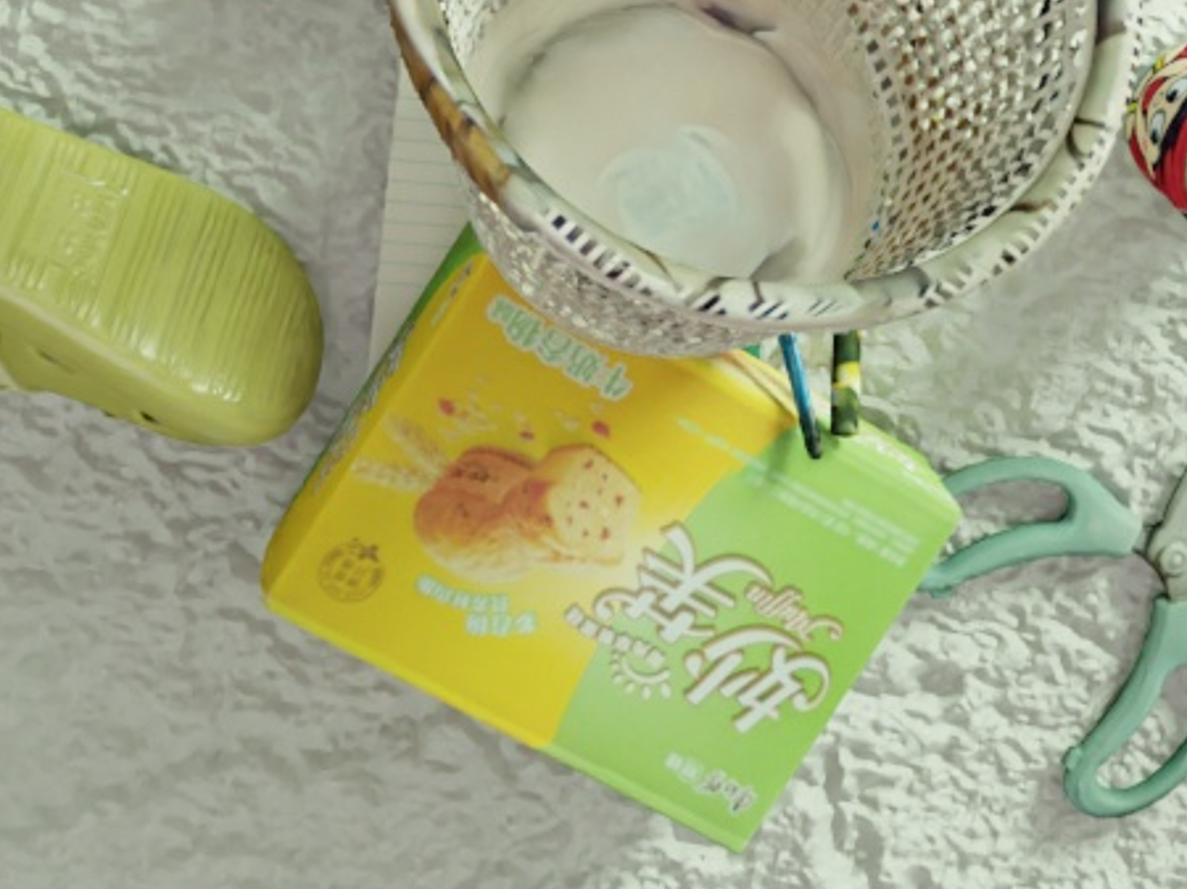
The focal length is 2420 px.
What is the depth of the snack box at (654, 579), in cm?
90.2
